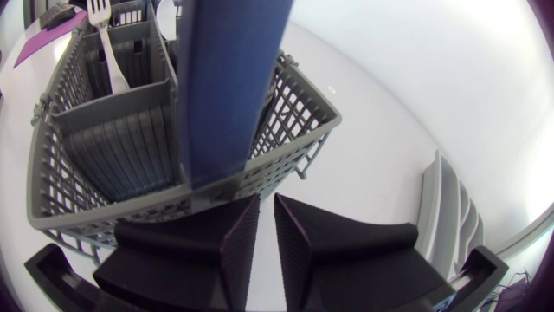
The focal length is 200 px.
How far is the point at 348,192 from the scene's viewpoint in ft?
0.74

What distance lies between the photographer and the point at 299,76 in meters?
0.14

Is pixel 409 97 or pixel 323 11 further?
pixel 323 11

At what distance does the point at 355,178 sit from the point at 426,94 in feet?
1.48

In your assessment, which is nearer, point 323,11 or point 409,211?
point 409,211

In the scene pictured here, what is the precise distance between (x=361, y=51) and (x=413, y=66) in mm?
172

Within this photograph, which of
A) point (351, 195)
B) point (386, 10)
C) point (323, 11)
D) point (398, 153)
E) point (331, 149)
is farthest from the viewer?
point (323, 11)

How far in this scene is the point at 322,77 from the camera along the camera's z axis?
38.8 centimetres

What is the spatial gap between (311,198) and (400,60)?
52.3 centimetres

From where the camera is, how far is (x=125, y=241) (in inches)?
1.52

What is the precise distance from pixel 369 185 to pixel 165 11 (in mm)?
624

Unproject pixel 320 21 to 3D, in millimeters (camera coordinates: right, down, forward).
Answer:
(171, -414, 542)

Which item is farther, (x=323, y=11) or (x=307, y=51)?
(x=323, y=11)

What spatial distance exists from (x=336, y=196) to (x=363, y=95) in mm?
301

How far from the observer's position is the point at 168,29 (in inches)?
13.09

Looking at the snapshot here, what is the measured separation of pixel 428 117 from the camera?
18.09 inches

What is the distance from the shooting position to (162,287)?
3.1 cm

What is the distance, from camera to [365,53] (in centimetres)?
50.9

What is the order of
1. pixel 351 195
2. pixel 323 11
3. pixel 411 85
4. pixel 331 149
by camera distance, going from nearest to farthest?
1. pixel 351 195
2. pixel 331 149
3. pixel 411 85
4. pixel 323 11

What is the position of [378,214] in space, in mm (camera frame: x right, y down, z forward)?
(145, 90, 221)

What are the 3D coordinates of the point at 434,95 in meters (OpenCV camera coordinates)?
(0.495, -0.150, 0.418)

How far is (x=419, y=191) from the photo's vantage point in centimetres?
28.2

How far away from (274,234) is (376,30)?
599 millimetres
